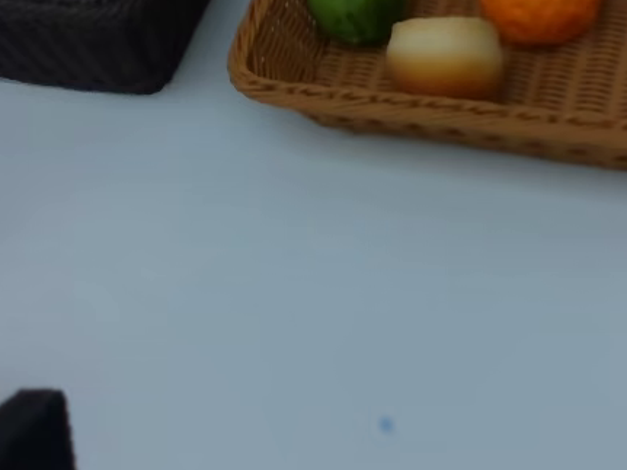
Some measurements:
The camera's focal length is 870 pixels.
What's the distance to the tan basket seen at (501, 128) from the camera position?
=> 451 mm
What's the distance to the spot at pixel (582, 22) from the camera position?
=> 518 mm
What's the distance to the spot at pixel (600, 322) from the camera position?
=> 449 mm
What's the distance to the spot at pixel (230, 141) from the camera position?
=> 565 mm
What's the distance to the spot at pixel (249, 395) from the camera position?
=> 463 mm
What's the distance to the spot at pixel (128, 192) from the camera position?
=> 556 mm
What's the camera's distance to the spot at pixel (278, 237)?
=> 516 mm
